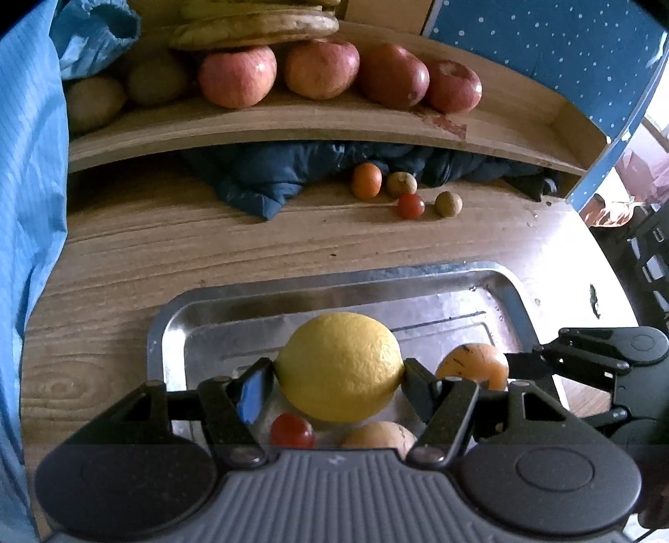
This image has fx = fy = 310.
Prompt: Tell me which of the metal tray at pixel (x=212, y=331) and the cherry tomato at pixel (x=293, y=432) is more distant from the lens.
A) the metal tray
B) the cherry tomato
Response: A)

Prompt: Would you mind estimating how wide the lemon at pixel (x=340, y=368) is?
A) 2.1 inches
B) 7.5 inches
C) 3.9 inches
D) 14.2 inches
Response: A)

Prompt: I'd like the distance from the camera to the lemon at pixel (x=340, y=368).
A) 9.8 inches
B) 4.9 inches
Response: B)

